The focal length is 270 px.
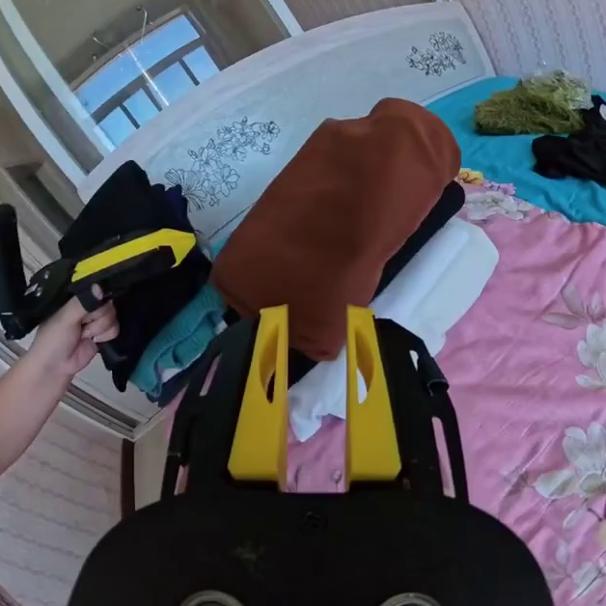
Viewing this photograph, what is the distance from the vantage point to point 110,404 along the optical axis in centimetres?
124.6

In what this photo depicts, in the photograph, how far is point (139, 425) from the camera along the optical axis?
1403 mm

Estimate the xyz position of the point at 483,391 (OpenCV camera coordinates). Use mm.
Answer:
(198, 96, 246)

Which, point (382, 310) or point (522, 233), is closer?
point (382, 310)

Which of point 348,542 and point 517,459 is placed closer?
point 348,542

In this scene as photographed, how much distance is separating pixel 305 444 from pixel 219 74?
3.203ft

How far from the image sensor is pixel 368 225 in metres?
0.217

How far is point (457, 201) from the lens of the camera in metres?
0.257

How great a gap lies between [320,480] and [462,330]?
0.819 feet

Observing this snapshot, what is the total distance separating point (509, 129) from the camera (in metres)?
0.518

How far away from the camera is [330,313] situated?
0.769 feet

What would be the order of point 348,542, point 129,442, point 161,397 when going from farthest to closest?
point 129,442 → point 161,397 → point 348,542

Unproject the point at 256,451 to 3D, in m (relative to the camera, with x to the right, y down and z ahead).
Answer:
(-0.012, 0.038, 0.063)

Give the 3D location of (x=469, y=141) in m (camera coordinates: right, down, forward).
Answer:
(0.466, -0.463, 0.599)

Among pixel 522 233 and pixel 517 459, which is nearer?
pixel 517 459

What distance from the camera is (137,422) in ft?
4.552

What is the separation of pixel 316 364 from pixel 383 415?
220 millimetres

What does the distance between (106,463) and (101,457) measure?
4.0 cm

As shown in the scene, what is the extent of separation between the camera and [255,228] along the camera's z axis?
1.084 ft

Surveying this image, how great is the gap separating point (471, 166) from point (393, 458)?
2.275 ft

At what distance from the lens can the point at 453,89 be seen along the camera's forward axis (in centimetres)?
85.9

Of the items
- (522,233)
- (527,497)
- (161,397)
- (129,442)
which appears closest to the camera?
(527,497)

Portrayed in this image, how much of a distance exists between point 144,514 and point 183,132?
3.059 ft
